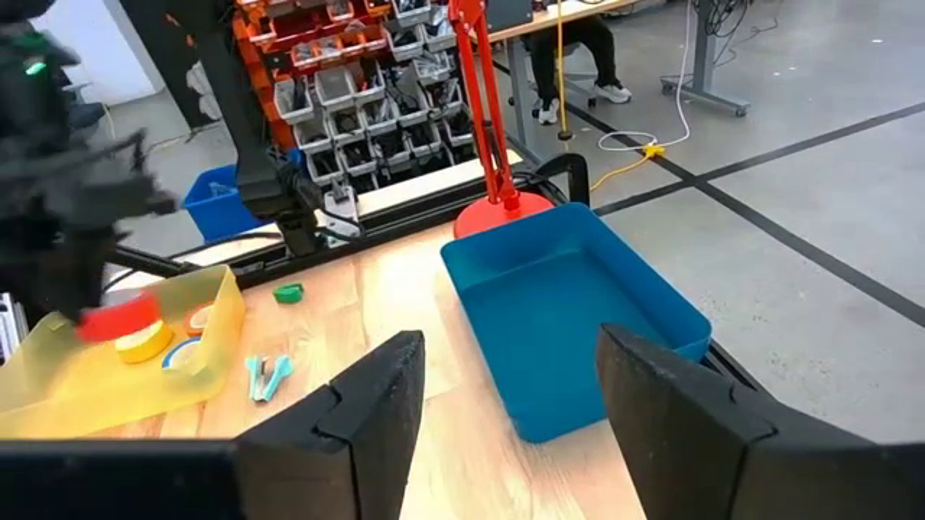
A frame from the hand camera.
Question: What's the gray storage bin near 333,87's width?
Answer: 6.8 inches

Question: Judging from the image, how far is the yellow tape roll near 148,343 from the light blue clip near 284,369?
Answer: 8.4 inches

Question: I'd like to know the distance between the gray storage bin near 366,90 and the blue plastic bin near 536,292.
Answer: 78.2 inches

